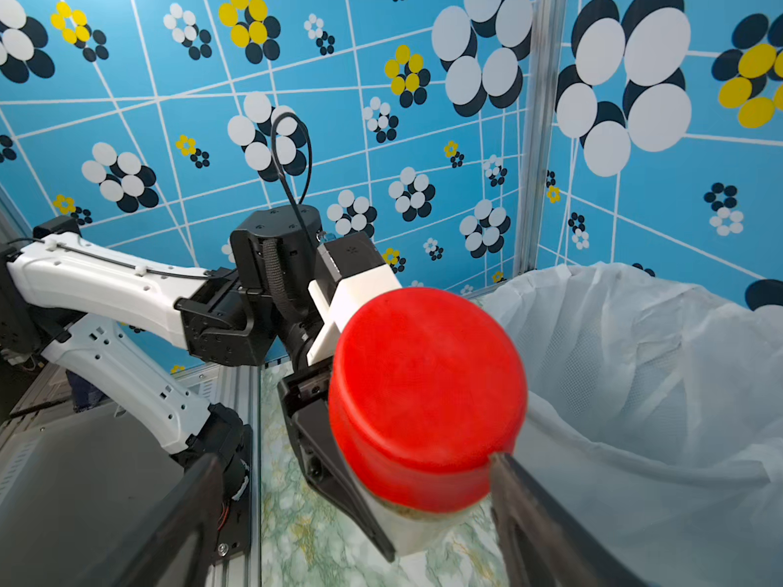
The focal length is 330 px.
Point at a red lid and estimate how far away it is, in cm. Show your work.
Location: (428, 378)
Endpoints: (332, 373), (521, 425)
Apparent span = √((521 - 332)² + (425 - 373)²) = 196 px
True span ≈ 5.6 cm
Distance = focal length × true span / apparent span = 330 × 5.6 / 196 = 9.4 cm
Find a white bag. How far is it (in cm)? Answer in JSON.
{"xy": [639, 400], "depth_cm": 38.4}
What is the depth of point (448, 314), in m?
0.118
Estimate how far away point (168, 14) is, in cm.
48.9
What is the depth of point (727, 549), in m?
0.205
